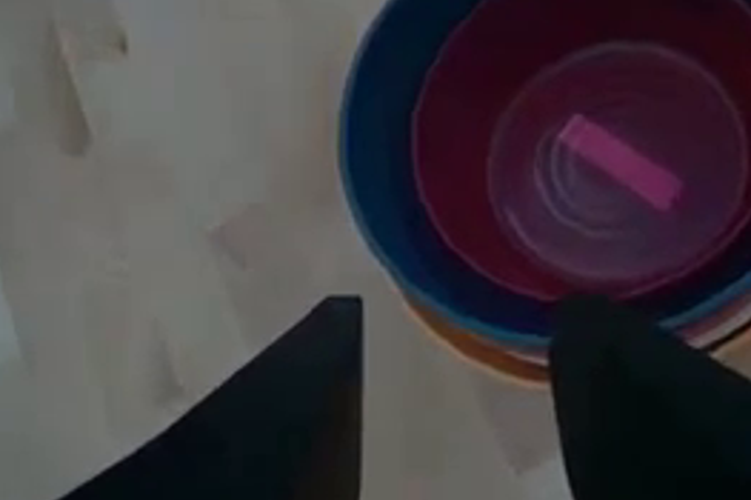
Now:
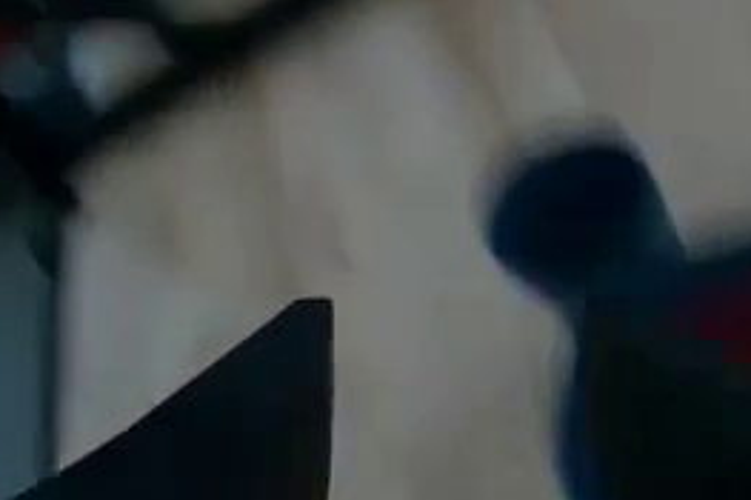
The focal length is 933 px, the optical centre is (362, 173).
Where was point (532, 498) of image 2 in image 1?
[351, 253]
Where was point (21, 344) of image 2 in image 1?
out of view
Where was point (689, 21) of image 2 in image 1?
out of view
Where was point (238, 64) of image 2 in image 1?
out of view
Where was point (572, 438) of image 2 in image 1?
[366, 178]
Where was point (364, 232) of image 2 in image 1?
[140, 11]
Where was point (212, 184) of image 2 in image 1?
out of view
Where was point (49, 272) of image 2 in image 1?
out of view
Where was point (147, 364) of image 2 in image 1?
out of view
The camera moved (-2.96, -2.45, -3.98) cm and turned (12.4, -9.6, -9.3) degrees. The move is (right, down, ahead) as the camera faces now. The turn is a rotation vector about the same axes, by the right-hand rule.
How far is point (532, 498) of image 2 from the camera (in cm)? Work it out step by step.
In image 1: (351, 253)
Lens distortion: small
Without the rotation = (351, 253) rotated by (-12.4, 9.6, 9.3) degrees = (481, 475)
Parallax in x = 481 - 532 = -51 px
Pixels from centre = 481 - 362 = 119 px
Depth = (focal length * move right - pixels from centre * move ahead) / parallax = (933 * (-2.96) - 119 * (-3.98)) / (-51) = (-2761.68 - (-473.62)) / (-51) = -2288.06 / (-51) = 44.9 cm
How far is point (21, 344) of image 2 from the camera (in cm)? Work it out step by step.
In image 1: out of view, so can't triangulate
Depth by eye ~ 71.3 cm
